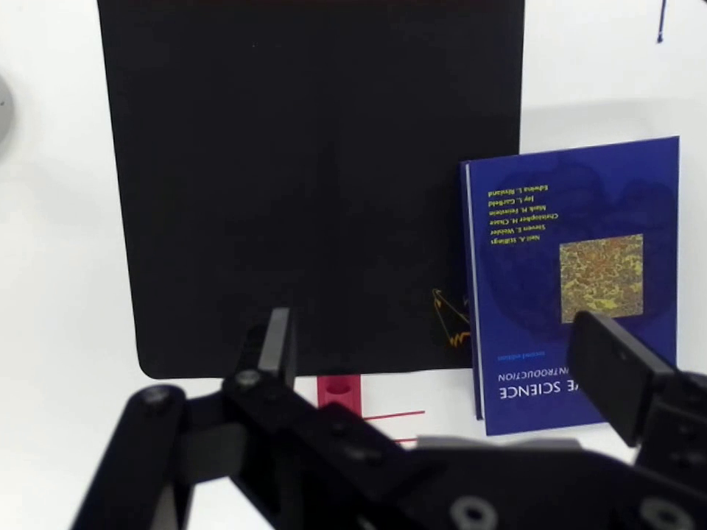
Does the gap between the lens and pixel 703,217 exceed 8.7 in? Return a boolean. true
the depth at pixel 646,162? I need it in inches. 17.4 in
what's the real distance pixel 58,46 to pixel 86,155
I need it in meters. 0.095 m
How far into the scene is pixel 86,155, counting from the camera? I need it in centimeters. 45.3 cm
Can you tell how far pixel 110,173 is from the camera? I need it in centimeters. 45.7 cm
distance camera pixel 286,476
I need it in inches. 3.8 in
